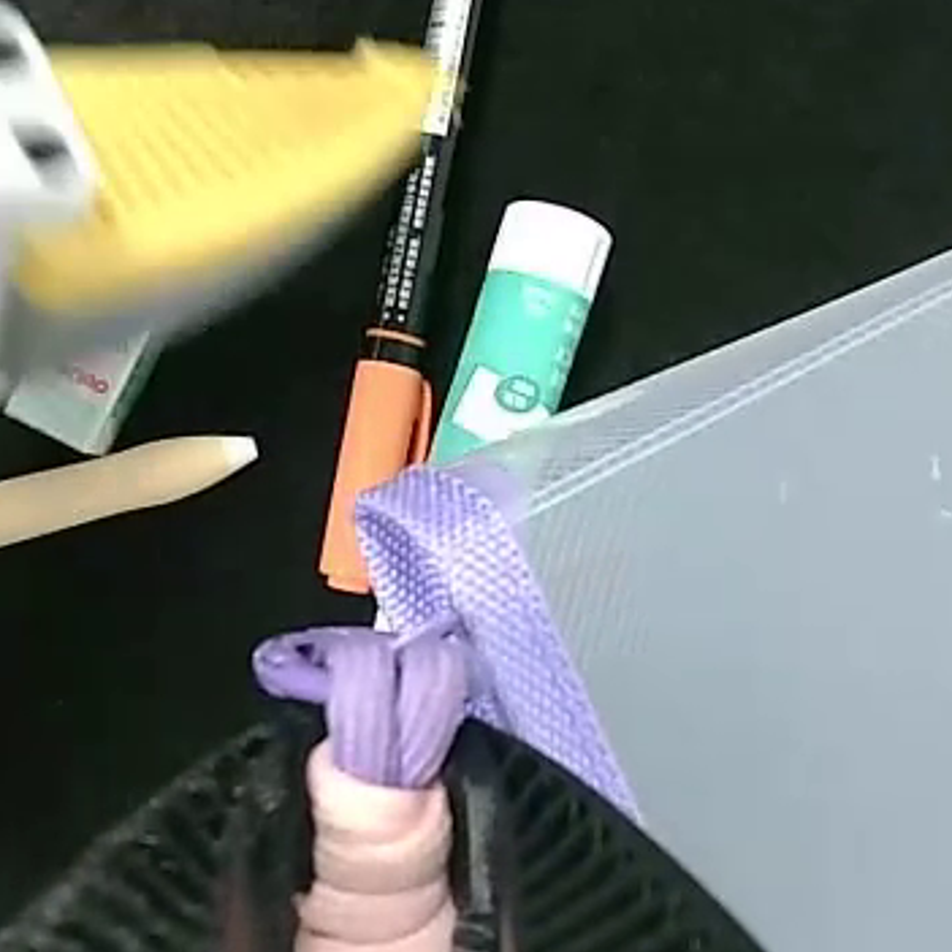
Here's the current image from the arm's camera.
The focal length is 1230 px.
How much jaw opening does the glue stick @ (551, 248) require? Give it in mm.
The glue stick @ (551, 248): about 19 mm.
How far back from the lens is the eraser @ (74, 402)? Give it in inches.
Approximately 8.3 in.
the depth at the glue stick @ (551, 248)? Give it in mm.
About 213 mm.
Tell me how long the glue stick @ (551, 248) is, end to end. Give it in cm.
Roughly 4.2 cm at its longest.
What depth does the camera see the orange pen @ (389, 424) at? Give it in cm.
It's 21.7 cm away.
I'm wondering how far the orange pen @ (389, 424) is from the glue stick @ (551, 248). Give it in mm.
That's roughly 41 mm.
